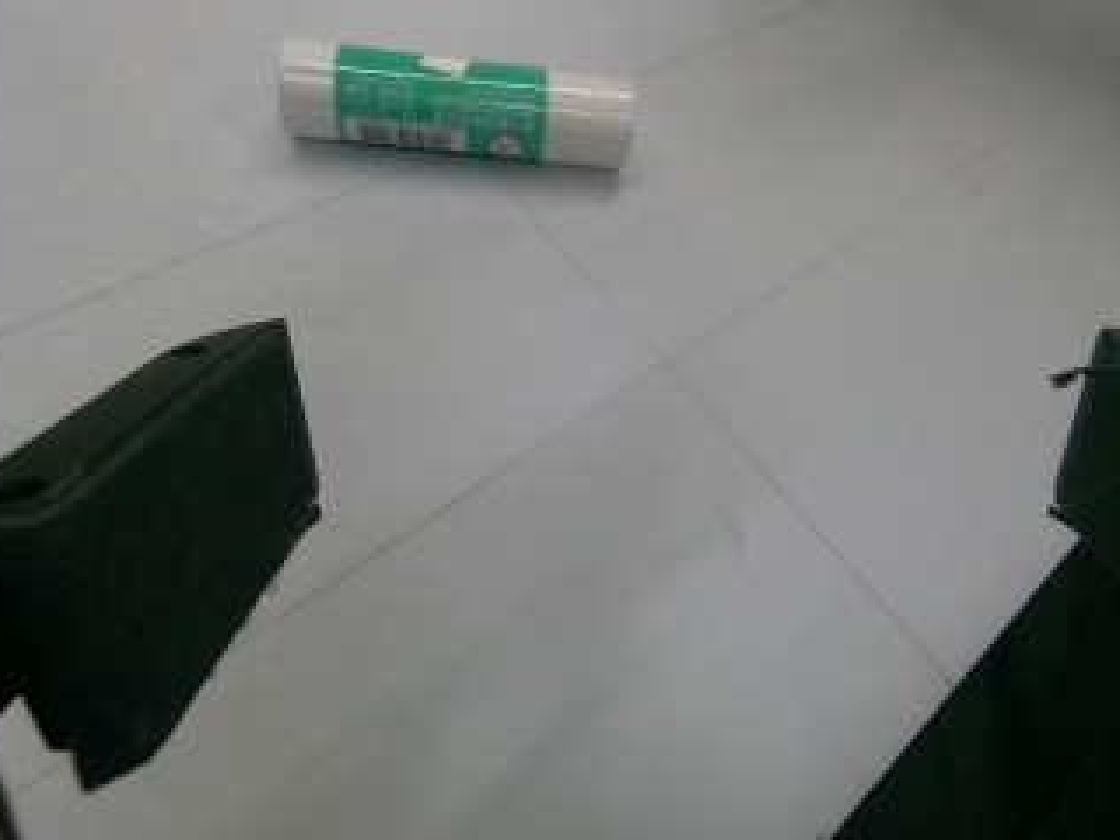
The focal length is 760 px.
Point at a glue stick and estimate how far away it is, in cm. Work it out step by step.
Position in the image: (407, 99)
Edge pixels: (276, 85), (631, 124)
Size in the image = √((631 - 276)² + (124 - 85)²) = 357 px
Real size ≈ 9.5 cm
Distance = focal length · real size / size in the image = 760 · 9.5 / 357 = 20.2 cm
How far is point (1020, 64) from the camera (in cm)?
30.7
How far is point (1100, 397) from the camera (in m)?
0.08
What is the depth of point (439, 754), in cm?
14.7
